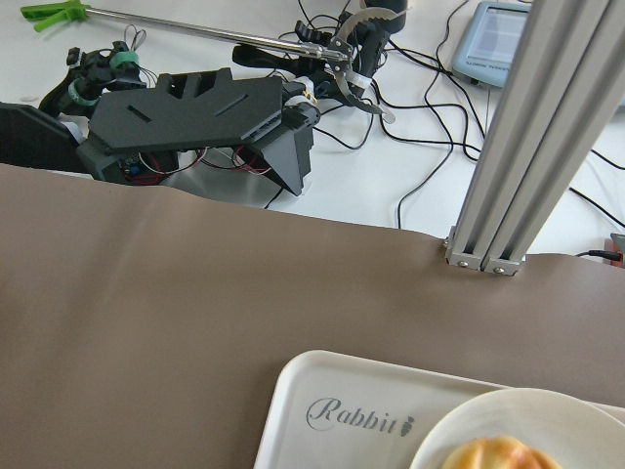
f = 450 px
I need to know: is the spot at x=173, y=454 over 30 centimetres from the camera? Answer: Yes.
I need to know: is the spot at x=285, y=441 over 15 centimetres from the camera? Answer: Yes.
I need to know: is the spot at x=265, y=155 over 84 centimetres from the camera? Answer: No.
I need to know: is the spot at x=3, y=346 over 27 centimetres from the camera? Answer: Yes.
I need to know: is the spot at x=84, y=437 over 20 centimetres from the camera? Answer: Yes.
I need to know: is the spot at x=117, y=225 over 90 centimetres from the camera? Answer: No.
